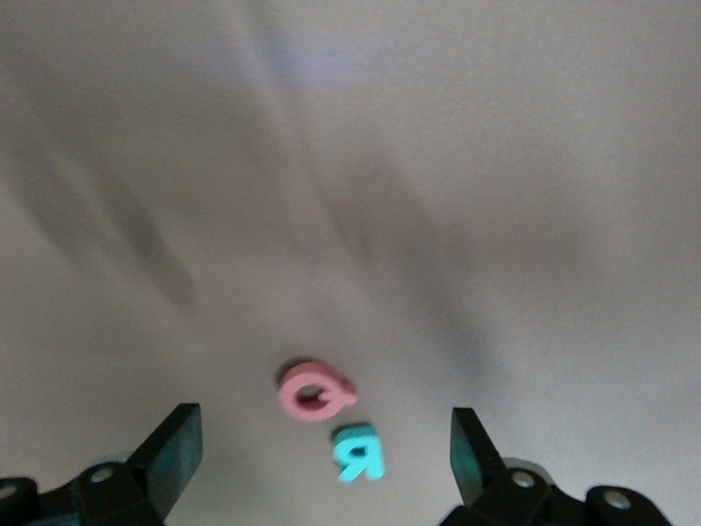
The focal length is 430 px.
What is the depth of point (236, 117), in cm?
16.1
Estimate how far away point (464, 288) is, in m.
0.196
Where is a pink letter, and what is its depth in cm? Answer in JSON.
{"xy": [336, 395], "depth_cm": 21.6}
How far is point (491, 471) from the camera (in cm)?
11.3
